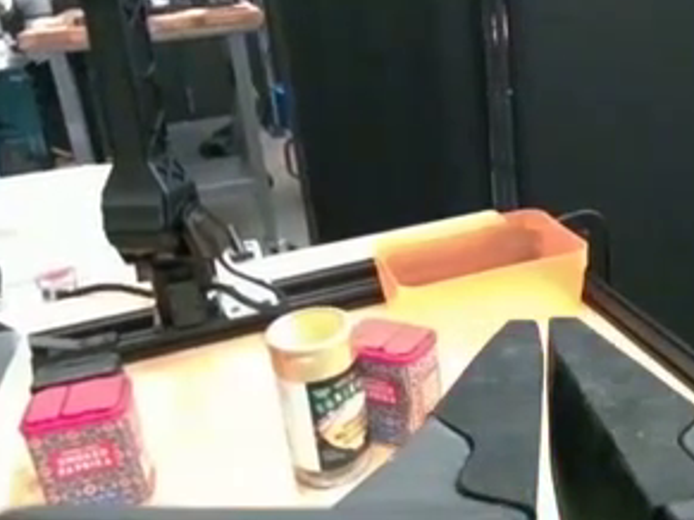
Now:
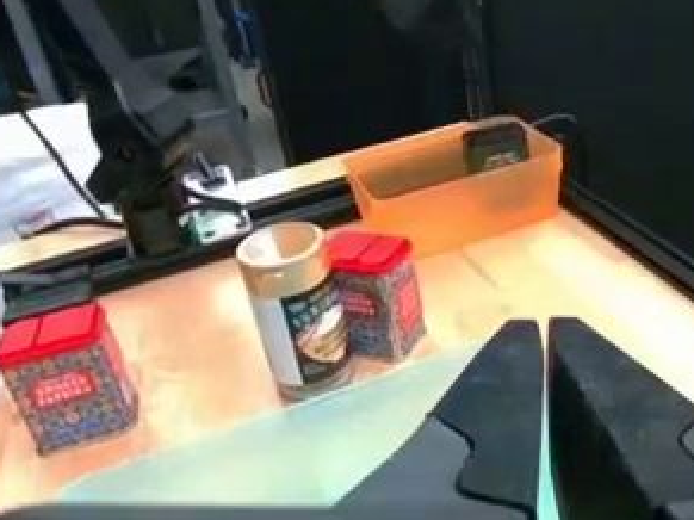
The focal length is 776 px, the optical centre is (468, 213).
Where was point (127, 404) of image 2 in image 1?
[145, 479]
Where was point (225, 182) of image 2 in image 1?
[254, 257]
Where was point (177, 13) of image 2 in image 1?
[213, 82]
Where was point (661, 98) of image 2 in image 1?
[684, 194]
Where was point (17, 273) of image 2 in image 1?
[45, 336]
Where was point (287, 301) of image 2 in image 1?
[312, 386]
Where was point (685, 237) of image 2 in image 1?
out of view
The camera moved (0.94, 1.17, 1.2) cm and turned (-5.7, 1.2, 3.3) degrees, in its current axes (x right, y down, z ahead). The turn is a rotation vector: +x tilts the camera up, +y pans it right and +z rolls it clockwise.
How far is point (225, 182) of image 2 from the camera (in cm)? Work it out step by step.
In image 1: (254, 257)
Lens distortion: small
Without the rotation = (254, 257) rotated by (5.7, -1.2, -3.3) degrees = (237, 193)
Shift in x = 237 − 225 = 12 px
Pixels from centre = 237 − 468 = -231 px
Depth = (focal length × move right − pixels from centre × move ahead) ÷ shift = (776 × 0.94 − (-231) × 1.2) ÷ 12 = (729.44 − (-277.2)) ÷ 12 = 1006.64 ÷ 12 = 83.9 cm
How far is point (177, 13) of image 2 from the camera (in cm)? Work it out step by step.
In image 1: (213, 82)
Lens distortion: small
Without the rotation = (213, 82) rotated by (5.7, -1.2, -3.3) degrees = (180, 16)
Shift in x = 180 − 177 = 3 px, too small to triangulate
Estimated depth ≈ 353.3 cm
